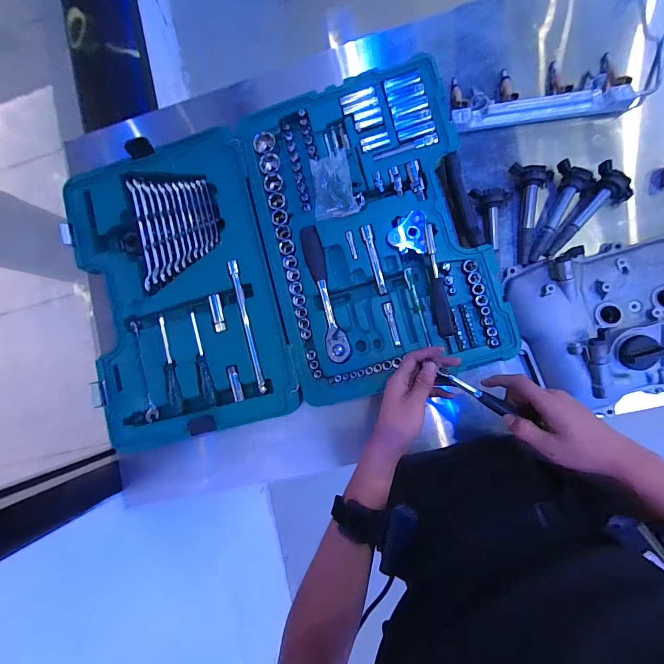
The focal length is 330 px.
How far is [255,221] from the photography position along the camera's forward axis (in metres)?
0.602

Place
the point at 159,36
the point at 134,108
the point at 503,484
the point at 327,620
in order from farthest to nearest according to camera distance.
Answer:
the point at 159,36 → the point at 134,108 → the point at 503,484 → the point at 327,620

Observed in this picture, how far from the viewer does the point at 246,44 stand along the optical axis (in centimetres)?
145.6

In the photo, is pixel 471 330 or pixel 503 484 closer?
pixel 503 484

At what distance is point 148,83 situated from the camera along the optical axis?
1.177 metres

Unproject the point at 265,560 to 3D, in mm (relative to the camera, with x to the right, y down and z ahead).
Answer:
(-248, 855, 1229)

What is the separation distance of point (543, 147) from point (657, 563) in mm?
611

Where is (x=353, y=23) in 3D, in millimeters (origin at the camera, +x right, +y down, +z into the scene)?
(102, -1485, 1575)

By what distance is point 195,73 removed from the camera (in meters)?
1.494

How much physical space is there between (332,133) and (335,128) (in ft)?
0.036

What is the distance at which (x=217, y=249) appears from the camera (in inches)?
24.53

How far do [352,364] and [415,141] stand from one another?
407 millimetres

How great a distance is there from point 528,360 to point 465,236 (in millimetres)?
240

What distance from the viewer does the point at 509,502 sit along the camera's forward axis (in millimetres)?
364

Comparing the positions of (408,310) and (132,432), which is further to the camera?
(132,432)

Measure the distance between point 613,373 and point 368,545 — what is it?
461 mm

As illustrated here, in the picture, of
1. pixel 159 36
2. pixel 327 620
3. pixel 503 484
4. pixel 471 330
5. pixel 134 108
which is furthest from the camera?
pixel 159 36

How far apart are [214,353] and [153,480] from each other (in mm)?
362

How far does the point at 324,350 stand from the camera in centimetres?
58.2

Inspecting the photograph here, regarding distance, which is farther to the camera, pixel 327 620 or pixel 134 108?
pixel 134 108

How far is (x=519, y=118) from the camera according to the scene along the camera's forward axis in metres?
0.579

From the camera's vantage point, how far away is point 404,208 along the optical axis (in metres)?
0.574

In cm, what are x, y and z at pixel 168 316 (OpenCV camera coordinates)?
(-31.9, -3.0, 63.8)
